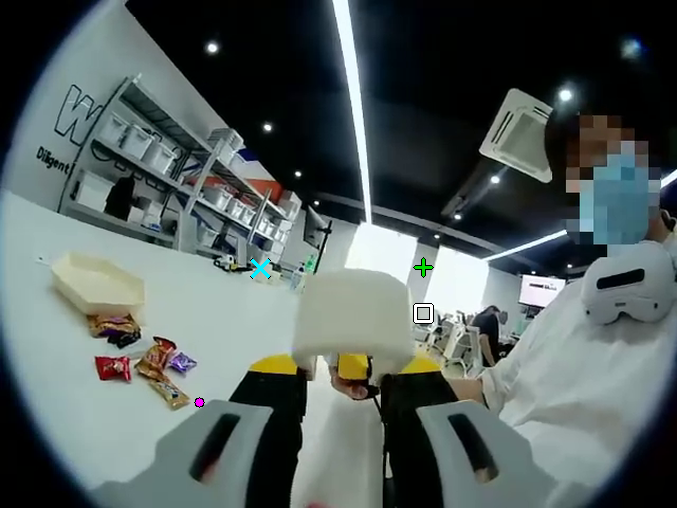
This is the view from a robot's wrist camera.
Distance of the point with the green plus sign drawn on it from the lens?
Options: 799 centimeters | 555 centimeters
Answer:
555 centimeters
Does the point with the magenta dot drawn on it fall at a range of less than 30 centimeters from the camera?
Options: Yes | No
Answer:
Yes
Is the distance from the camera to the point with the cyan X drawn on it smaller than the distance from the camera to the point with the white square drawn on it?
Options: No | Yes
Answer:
Yes
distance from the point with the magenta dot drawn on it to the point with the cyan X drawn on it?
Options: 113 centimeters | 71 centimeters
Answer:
113 centimeters
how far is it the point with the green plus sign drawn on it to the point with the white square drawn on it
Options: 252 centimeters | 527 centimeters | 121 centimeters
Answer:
121 centimeters
